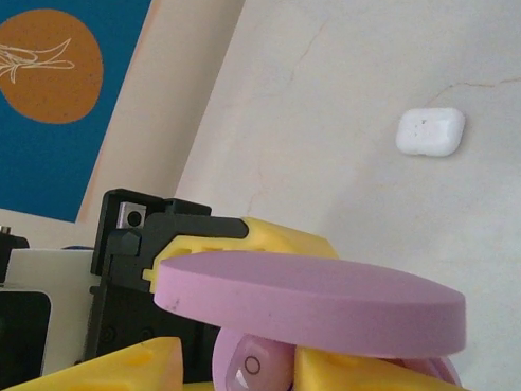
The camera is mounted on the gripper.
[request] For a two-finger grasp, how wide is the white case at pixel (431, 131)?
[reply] Roughly 5.7 cm.
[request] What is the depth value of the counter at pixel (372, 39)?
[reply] Looks like 47.4 cm.
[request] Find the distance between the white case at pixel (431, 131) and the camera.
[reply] Maybe 37.6 cm.
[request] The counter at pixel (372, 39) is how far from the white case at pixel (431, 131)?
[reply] My estimate is 16.0 cm.
